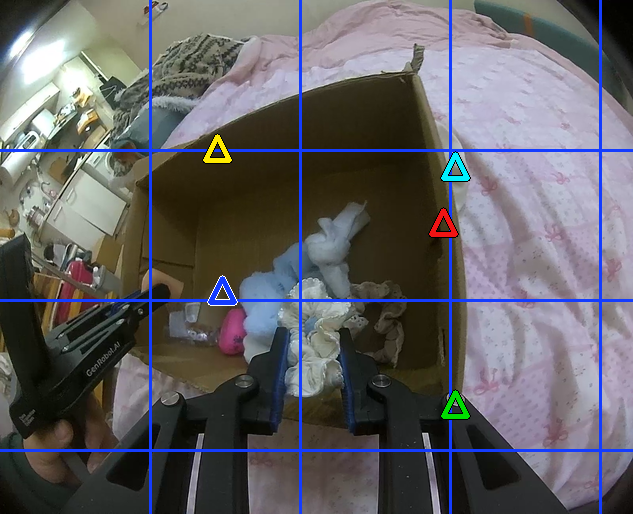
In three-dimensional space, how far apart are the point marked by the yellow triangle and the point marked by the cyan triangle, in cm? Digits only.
23.1
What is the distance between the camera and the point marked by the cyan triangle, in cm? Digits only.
20.6
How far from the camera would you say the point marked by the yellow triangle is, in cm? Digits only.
17.0
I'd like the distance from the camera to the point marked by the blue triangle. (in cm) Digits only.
26.1
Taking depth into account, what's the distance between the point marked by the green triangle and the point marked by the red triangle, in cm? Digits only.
7.8
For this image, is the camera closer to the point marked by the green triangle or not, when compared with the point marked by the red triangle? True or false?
true
